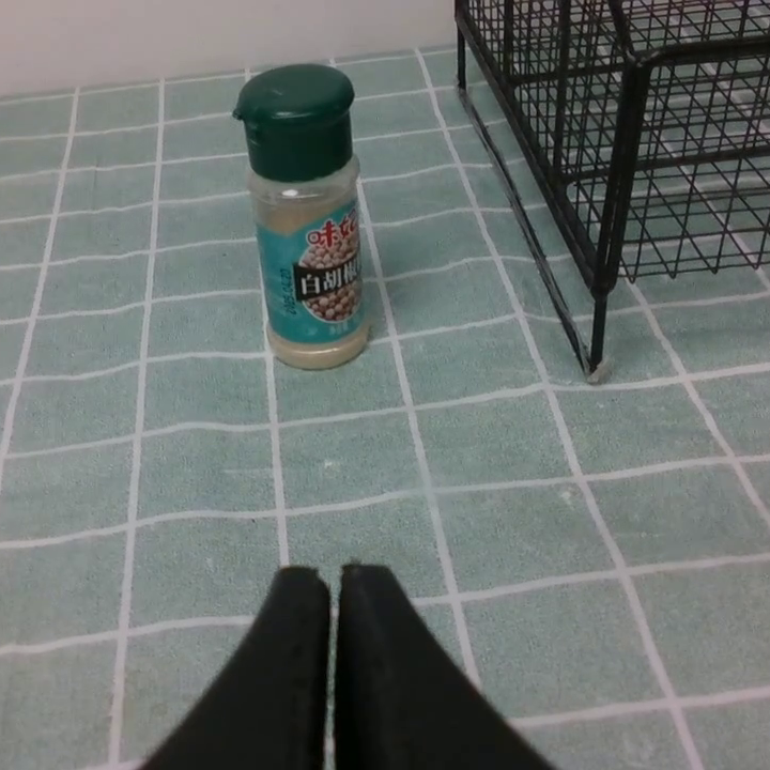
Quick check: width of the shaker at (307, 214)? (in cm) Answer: 3.5
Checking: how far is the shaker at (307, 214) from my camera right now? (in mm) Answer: 316
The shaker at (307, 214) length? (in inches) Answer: 4.2
